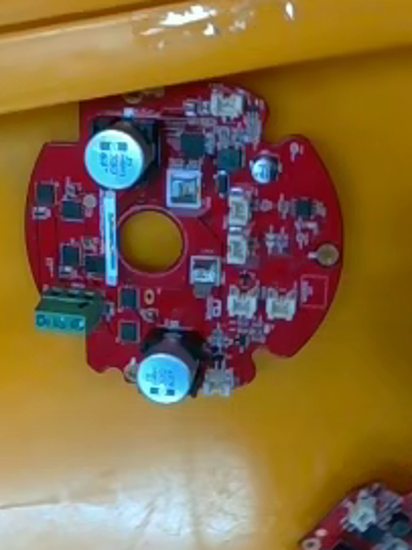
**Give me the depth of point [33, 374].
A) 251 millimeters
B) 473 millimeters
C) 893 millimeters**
A) 251 millimeters

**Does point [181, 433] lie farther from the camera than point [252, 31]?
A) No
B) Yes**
B) Yes

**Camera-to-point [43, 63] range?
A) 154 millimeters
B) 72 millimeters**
A) 154 millimeters

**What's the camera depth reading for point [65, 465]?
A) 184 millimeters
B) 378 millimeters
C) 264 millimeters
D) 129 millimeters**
C) 264 millimeters

